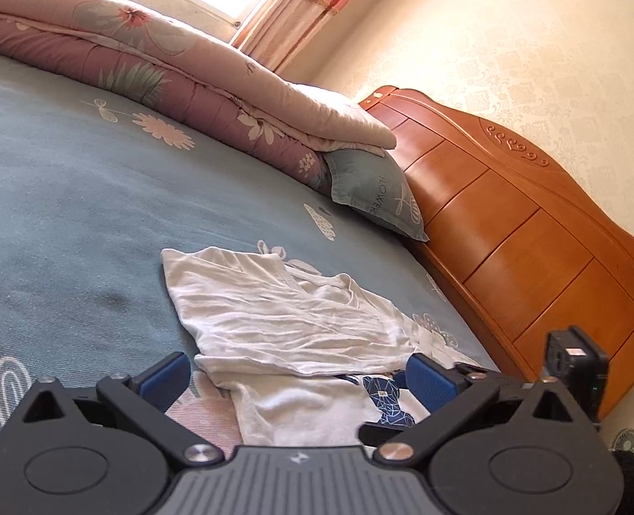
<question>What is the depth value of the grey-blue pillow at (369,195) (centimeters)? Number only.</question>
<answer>97</answer>
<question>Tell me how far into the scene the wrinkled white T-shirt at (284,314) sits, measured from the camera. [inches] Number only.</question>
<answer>15</answer>
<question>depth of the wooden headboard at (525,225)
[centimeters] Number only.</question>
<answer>96</answer>
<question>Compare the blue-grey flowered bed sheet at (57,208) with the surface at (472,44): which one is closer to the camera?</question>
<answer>blue-grey flowered bed sheet at (57,208)</answer>
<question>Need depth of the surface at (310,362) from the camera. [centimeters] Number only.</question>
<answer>34</answer>
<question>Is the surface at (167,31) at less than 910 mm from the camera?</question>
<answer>Yes.</answer>
